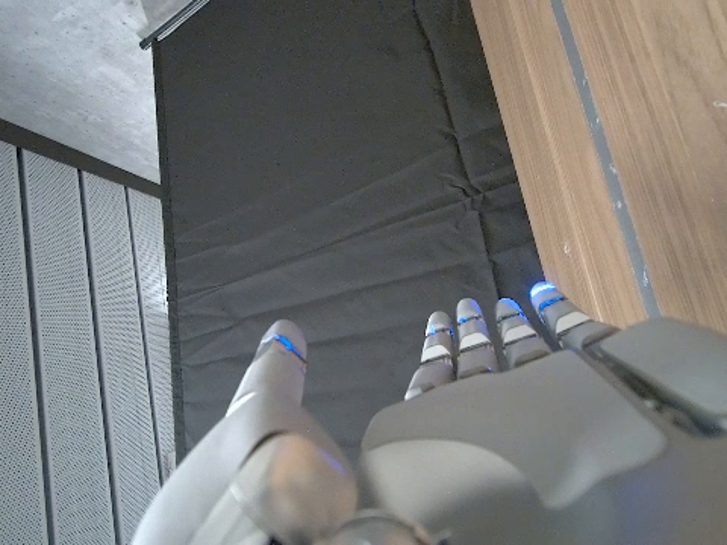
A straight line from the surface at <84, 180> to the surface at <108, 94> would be 0.42 meters long.
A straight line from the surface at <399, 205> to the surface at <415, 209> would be 0.04 meters long.
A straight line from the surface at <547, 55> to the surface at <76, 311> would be 1.69 meters long.
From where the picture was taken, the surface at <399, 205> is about 0.67 meters away.
